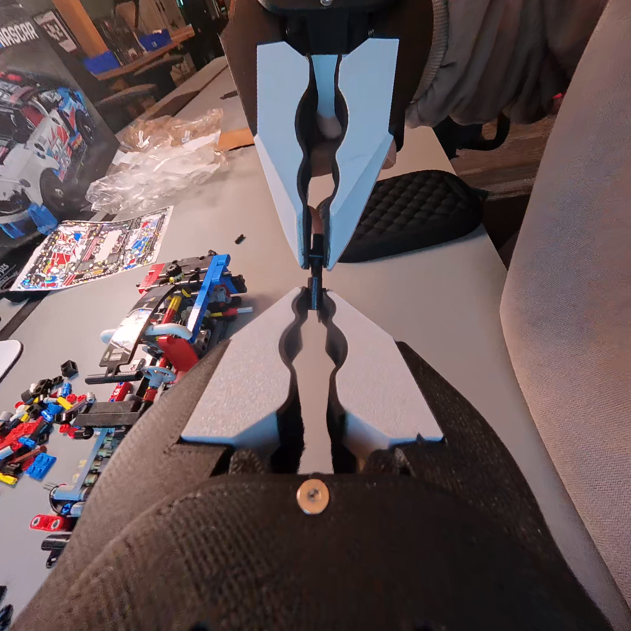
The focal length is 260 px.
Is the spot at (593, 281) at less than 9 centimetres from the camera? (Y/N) N
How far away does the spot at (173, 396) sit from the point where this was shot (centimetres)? 7.4
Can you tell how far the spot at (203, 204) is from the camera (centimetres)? 45.2
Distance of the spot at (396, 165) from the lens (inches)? 15.3
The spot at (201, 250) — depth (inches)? 14.5
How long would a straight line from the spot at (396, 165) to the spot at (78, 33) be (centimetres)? 436.3
